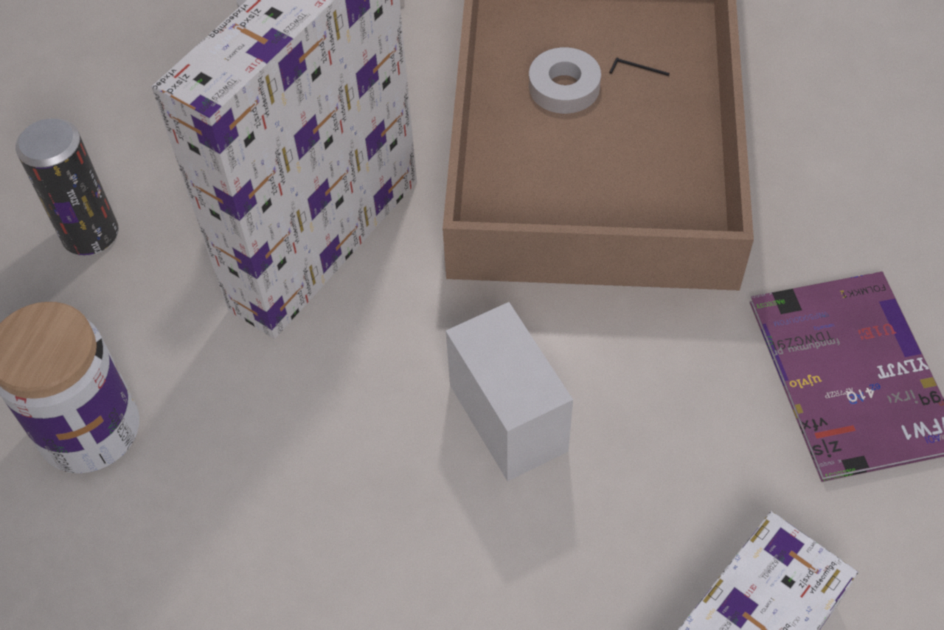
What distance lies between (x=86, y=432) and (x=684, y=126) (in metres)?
0.619

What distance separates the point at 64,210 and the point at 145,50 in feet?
0.893

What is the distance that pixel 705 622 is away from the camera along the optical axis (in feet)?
2.830

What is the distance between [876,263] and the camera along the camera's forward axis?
1111mm

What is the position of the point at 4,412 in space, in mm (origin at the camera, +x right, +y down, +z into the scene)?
(-394, 82, 1049)

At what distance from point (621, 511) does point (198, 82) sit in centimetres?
45.8

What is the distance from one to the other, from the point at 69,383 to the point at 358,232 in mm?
309

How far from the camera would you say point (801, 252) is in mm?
1119

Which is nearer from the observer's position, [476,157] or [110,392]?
[110,392]

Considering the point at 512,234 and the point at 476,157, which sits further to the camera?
the point at 476,157

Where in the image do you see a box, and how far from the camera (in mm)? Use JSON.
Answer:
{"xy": [290, 144], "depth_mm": 949}

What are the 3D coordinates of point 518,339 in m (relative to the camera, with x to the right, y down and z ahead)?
(0.037, 0.019, 0.974)

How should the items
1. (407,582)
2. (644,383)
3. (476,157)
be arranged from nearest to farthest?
1. (407,582)
2. (644,383)
3. (476,157)

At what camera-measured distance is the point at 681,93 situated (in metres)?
1.224

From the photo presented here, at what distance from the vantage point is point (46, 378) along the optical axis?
2.975ft

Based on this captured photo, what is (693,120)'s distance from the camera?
1.204 metres

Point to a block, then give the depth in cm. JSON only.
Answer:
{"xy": [509, 391], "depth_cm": 94.9}

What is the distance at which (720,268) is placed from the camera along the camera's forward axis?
1.073 meters

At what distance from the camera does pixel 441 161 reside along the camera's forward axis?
118.8cm
